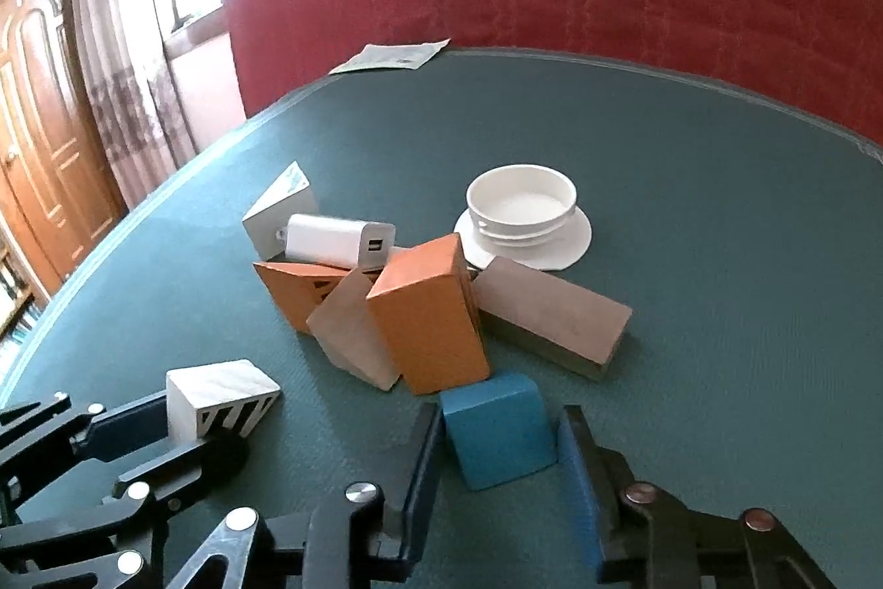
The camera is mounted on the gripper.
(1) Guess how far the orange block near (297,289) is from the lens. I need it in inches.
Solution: It's roughly 5.3 in from the lens.
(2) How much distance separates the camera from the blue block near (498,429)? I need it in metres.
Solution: Somewhere near 0.121 m.
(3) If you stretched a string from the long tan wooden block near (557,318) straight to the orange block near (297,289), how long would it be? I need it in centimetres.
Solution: Roughly 9.5 cm.
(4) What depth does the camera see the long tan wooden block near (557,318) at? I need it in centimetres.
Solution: Approximately 14.4 cm.
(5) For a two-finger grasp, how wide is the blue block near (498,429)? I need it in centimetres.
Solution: I'd put it at 3.0 cm.
